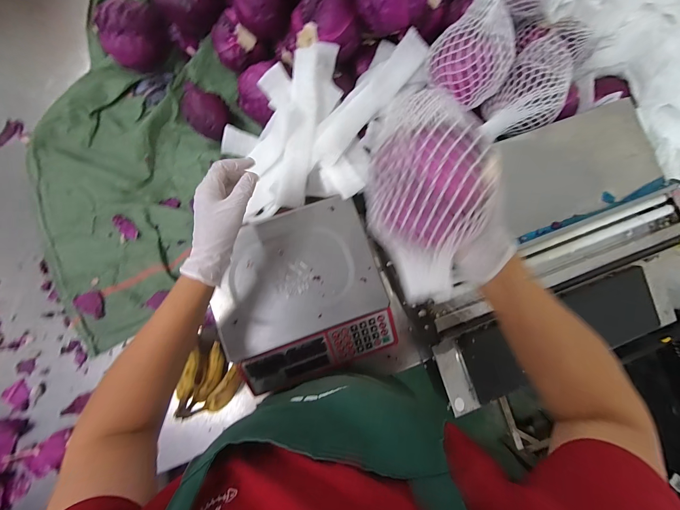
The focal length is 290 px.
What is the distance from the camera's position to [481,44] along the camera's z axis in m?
0.423

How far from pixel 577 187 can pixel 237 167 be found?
553 mm

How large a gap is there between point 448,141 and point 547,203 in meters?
0.355

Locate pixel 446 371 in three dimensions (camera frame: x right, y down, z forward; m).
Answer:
(0.190, 0.207, 0.514)

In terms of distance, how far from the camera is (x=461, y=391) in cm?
51.6

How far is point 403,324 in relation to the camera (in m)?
0.615

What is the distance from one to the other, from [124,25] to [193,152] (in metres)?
0.247

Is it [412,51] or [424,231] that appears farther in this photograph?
[412,51]

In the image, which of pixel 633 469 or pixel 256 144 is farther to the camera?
pixel 256 144

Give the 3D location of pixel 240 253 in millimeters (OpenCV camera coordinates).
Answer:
(-175, -2, 508)

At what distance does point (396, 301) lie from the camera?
617mm

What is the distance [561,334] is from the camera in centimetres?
30.0

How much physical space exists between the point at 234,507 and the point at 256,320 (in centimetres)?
28.9

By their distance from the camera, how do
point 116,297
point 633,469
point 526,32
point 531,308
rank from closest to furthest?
point 633,469
point 531,308
point 526,32
point 116,297

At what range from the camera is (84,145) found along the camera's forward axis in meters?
0.633

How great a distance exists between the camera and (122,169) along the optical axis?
601 mm

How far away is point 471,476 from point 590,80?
0.745 metres

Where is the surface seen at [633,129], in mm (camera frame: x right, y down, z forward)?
(500, -214, 491)

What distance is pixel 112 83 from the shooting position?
637 mm

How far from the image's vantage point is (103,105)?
25.20 inches

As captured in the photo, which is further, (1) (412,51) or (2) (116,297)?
(2) (116,297)

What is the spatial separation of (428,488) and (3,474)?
81.2 centimetres

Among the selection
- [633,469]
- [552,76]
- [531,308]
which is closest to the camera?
[633,469]
